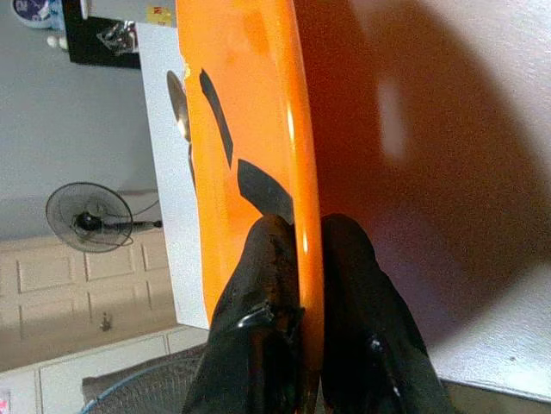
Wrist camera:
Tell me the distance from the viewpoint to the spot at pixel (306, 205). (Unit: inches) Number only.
2.4

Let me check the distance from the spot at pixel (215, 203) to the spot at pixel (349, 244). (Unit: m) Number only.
0.151

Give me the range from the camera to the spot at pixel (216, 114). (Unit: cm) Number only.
16.2

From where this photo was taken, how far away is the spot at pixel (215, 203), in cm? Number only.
21.3

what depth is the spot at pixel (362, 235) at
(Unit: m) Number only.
0.076

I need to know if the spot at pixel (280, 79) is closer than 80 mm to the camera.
Yep

